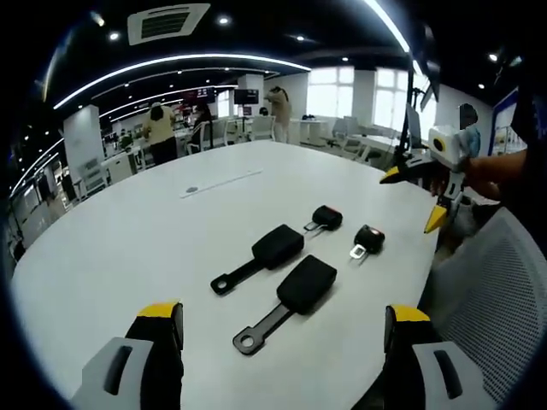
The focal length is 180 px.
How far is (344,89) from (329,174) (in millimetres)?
4541

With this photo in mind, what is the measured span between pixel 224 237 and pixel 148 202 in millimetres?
341

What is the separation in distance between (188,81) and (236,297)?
675.1cm

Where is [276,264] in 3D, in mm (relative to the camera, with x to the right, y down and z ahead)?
(-6, 69, 264)

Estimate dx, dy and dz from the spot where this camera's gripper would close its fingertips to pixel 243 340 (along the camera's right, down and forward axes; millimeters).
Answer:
(-47, 84, 57)

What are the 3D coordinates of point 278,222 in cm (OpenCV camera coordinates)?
(-0.5, 0.9, 37.0)

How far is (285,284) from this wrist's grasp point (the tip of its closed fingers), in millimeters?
104

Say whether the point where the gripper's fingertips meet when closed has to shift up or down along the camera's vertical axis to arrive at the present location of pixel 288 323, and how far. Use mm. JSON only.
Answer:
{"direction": "down", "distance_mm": 71}

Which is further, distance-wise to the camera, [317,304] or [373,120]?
[373,120]

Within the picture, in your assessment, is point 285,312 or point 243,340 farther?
point 285,312

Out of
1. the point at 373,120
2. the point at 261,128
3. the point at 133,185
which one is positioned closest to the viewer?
the point at 133,185

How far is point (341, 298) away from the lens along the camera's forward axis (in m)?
0.222

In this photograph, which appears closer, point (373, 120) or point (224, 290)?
point (224, 290)

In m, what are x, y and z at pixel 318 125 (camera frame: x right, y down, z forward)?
(0.906, -2.241, 3.894)

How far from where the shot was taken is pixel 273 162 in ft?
2.348

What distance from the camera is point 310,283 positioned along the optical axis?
213 millimetres

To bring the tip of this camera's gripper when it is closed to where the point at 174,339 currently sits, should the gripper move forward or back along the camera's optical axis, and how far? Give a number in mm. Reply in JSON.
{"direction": "back", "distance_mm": 54}

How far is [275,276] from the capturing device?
0.846ft

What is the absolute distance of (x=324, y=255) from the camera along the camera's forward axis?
29.1 cm

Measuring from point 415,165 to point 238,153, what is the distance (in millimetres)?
796

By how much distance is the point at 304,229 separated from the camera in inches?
13.40

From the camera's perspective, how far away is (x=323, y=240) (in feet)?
1.065

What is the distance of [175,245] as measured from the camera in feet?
0.996

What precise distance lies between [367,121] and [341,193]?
422.3cm

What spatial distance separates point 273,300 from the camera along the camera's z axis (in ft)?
0.733

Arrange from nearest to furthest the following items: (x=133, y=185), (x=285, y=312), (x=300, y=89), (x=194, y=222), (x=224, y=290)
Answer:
(x=285, y=312), (x=224, y=290), (x=194, y=222), (x=133, y=185), (x=300, y=89)

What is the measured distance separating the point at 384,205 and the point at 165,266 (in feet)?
1.733
